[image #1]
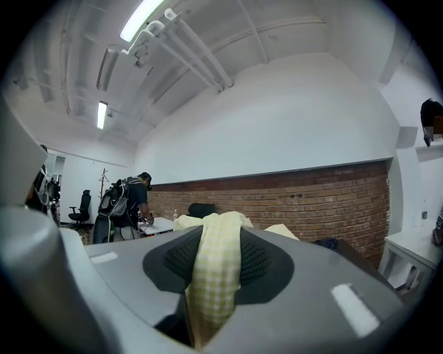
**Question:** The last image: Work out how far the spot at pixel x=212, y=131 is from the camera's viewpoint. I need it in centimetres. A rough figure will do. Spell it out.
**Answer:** One hundred thirty-eight centimetres

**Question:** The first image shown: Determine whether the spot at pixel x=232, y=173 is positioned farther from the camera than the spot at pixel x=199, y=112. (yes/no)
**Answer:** No

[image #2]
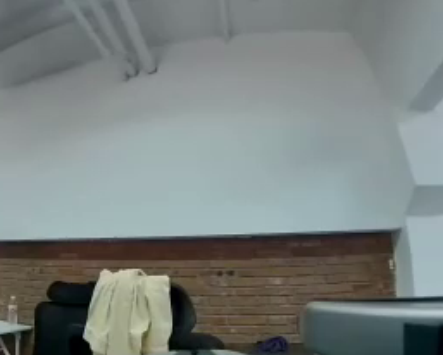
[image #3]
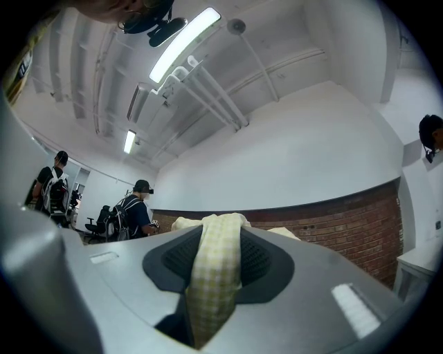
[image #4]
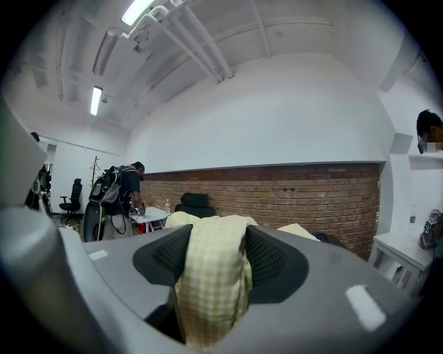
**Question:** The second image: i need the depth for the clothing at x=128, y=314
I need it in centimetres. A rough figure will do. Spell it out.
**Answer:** Fifty-five centimetres

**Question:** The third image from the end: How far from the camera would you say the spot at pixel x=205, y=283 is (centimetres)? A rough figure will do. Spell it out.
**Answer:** One hundred fifty-six centimetres

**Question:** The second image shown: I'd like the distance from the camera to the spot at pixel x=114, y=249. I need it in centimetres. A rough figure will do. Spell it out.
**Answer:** One hundred sixty-nine centimetres

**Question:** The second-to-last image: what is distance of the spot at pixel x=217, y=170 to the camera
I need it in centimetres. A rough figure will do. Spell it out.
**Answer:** One hundred seventy-eight centimetres

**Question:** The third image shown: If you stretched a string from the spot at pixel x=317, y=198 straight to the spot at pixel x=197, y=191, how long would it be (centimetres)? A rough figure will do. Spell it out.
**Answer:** One hundred eighty centimetres

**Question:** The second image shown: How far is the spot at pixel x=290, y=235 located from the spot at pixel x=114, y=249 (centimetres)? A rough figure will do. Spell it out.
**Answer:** One hundred twenty-one centimetres

